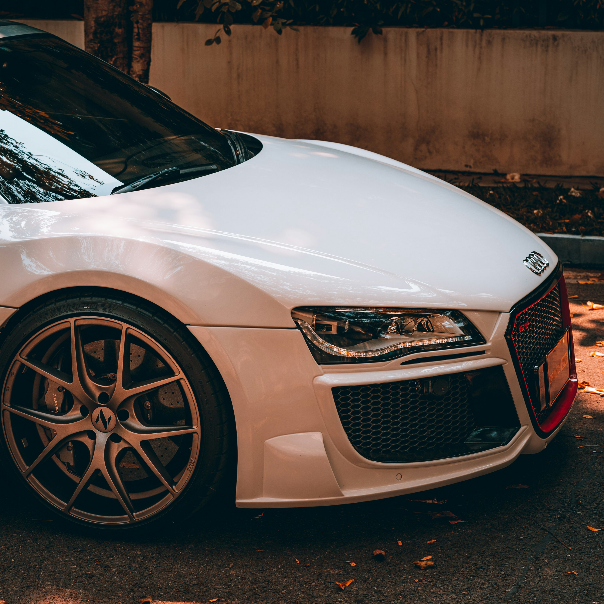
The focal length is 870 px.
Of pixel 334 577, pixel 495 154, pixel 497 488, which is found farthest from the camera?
pixel 495 154

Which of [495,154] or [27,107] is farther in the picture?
[495,154]

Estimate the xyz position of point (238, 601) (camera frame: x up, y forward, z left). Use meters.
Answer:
(-0.87, 2.51, 0.18)

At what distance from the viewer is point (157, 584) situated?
102 inches

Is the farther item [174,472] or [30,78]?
[30,78]

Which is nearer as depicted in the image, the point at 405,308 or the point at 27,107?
the point at 405,308

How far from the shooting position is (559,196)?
7186 mm

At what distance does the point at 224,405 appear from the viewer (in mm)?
2638

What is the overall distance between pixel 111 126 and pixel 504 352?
5.74 feet

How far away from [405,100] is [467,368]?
6430mm

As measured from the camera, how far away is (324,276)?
2627mm

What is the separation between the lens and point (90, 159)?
310cm

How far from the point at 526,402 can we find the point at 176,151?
1.65 metres

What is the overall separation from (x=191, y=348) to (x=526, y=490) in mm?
1338

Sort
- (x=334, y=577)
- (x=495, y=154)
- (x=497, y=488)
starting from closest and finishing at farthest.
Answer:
(x=334, y=577), (x=497, y=488), (x=495, y=154)

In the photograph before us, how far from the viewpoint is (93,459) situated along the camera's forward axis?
2744mm

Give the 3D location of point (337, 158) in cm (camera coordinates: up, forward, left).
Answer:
(63, 382, -16)

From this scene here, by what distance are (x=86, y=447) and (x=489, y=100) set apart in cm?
665

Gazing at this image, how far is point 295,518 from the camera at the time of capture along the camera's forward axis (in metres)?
2.96

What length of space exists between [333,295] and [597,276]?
3.63 meters

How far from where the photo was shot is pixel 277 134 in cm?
920

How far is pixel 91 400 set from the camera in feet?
9.00

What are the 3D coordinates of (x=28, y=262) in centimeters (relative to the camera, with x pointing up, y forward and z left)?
(12, 271, 86)
